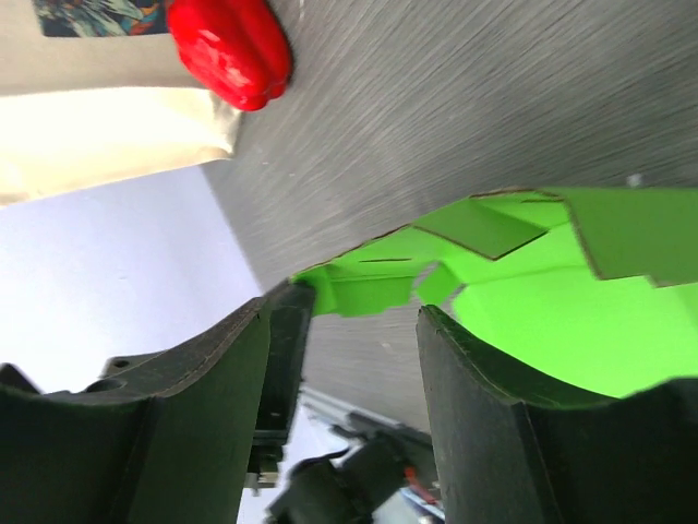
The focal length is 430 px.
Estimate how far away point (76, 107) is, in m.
0.351
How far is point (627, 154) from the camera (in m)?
0.167
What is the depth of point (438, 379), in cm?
11.6
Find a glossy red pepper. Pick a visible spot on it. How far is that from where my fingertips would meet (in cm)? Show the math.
Where the fingertips would meet: at (342, 313), depth ≈ 14.9 cm
Glossy red pepper: at (231, 43), depth ≈ 29.9 cm
Ahead = object depth - fingertip depth = 29.9 - 14.9 = 15.0 cm
Right of the fingertips ≈ -8.1 cm
Down from the fingertips ≈ -17.2 cm
Distance = √(ahead² + right² + down²) = √(15.0² + (-8.1)² + (-17.2)²) = 24.2 cm
